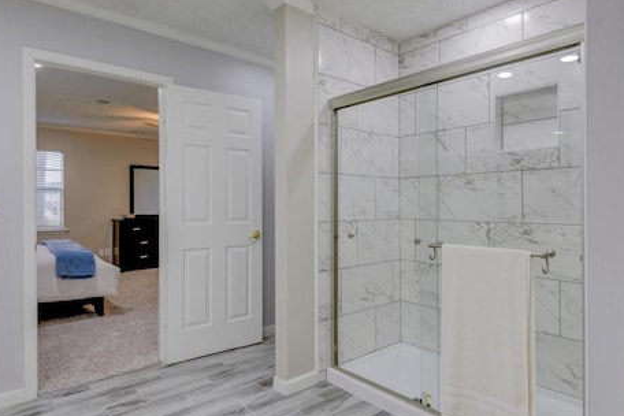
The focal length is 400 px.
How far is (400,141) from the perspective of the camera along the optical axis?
106 inches

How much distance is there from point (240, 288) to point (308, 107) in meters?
1.63

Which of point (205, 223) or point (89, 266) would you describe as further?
point (89, 266)

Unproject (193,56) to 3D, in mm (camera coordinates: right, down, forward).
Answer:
(-957, -1222, 3219)

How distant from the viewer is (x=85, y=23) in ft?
8.85

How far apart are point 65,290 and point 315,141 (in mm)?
3184

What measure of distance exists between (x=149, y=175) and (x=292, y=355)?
628 cm

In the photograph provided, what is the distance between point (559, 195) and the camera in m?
2.17

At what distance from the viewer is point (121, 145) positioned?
24.6 feet

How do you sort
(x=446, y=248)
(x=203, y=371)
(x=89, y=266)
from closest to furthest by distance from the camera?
(x=446, y=248) → (x=203, y=371) → (x=89, y=266)

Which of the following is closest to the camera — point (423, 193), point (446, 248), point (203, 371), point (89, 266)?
point (446, 248)

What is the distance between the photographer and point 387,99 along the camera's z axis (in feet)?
8.49

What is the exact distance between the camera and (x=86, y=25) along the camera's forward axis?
106 inches

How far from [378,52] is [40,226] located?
6248 millimetres

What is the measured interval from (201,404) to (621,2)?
277 centimetres

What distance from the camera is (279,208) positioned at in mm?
2648

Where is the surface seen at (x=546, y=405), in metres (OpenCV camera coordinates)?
(1.16, 0.98, 2.02)

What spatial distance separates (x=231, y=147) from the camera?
336 cm

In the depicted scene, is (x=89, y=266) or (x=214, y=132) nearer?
(x=214, y=132)

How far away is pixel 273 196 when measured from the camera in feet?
12.1

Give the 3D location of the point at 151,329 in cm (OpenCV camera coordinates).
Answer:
(-155, 117, 390)

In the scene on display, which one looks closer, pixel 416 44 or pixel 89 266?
pixel 416 44

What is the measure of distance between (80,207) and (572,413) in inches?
291
